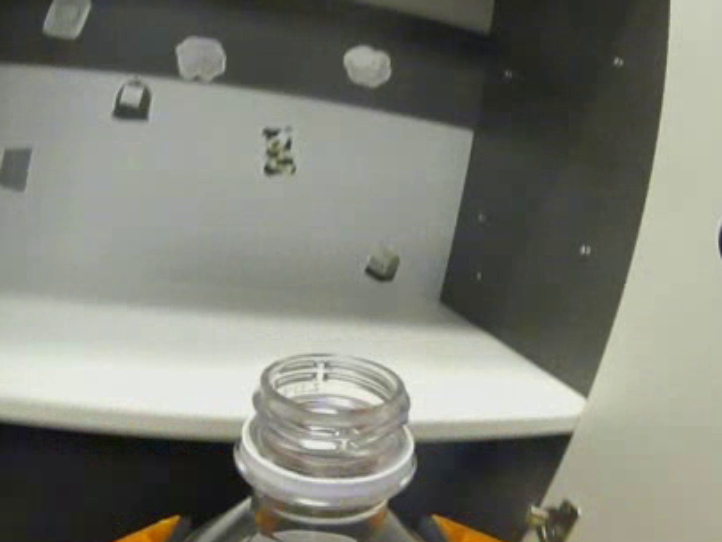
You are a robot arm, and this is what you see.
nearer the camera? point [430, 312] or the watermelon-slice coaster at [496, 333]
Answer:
Can't see any watermelon-slice coaster
